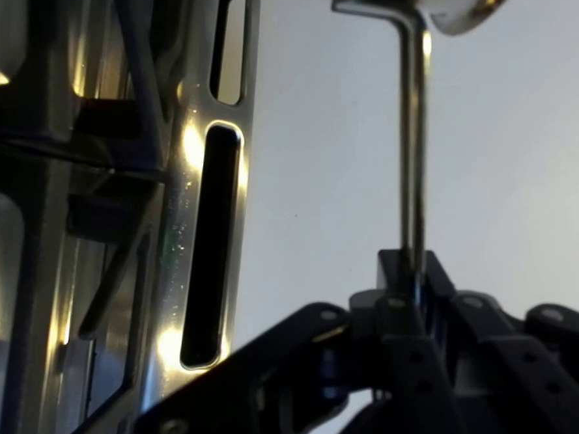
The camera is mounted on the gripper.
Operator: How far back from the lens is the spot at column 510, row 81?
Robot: 321 mm
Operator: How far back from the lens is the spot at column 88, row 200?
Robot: 223 mm
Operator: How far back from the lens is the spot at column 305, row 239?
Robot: 319 mm
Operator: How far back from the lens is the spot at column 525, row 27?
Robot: 320 mm
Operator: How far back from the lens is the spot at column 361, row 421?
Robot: 86 mm
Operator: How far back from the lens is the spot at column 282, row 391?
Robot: 101 mm
